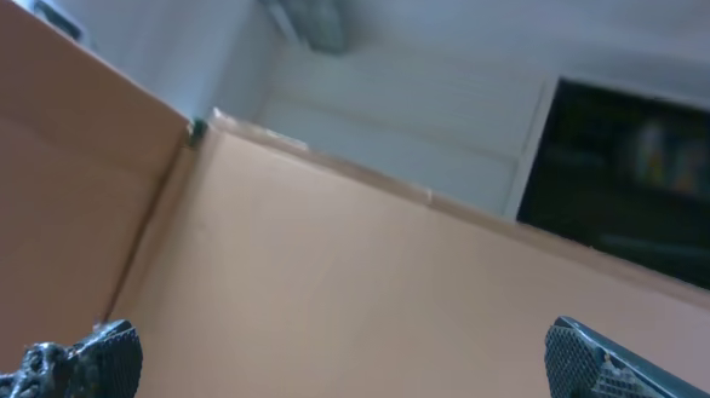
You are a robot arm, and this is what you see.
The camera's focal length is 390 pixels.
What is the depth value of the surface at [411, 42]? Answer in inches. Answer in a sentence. Along the camera's viewing axis, the surface at [411, 42] is 102.3 inches out.
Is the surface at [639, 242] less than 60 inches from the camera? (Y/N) N
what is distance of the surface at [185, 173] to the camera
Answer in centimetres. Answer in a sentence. Seen from the camera, the surface at [185, 173] lies at a depth of 83.1 centimetres.
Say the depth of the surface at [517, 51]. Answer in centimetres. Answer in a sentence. Measured from the camera, the surface at [517, 51] is 227.3 centimetres away.
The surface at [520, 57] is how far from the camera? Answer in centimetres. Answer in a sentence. The distance from the camera to the surface at [520, 57] is 230.9 centimetres.
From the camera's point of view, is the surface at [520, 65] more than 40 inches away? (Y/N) Y
